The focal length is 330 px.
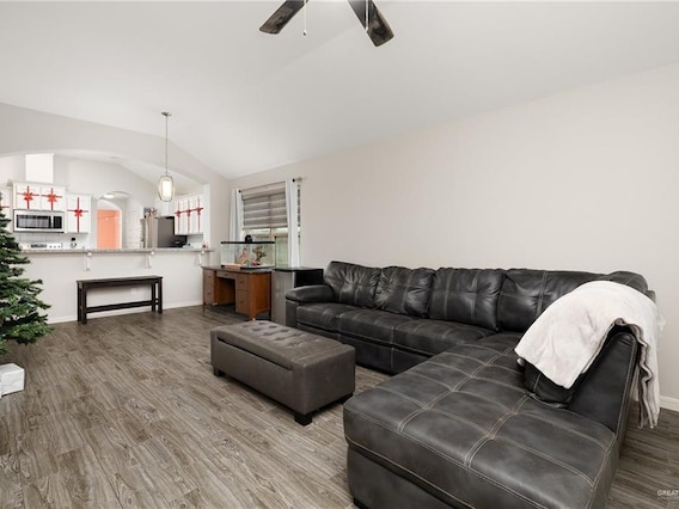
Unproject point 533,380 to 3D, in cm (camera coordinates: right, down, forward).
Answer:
(87, 56, 145)

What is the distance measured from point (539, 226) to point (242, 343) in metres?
2.71

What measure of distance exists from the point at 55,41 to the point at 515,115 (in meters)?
4.28

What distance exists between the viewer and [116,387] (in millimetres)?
2585

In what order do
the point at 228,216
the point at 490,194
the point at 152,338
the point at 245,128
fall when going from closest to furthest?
the point at 490,194, the point at 152,338, the point at 245,128, the point at 228,216

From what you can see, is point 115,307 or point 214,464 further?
point 115,307

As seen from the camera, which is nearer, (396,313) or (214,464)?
(214,464)

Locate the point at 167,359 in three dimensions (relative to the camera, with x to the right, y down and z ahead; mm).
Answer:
(-1688, 1030, 3233)

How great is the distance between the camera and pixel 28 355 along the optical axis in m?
3.30

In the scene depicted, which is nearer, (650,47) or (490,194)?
(650,47)

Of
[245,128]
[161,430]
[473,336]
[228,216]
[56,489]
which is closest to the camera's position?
[56,489]

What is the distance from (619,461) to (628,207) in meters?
1.77

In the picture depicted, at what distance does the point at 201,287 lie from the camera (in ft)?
20.3

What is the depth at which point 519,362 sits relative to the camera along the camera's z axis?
1.61 metres

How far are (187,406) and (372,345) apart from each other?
1519 millimetres

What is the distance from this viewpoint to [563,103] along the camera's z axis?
107 inches

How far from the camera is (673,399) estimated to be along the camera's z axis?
229 cm

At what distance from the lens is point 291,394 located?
6.88ft

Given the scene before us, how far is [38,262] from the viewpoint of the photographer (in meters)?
4.52

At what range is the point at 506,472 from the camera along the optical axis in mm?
975

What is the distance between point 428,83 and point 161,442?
3472 mm

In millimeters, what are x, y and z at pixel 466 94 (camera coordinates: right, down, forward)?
(1196, -1497, 3045)

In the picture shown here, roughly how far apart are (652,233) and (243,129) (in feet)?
15.4
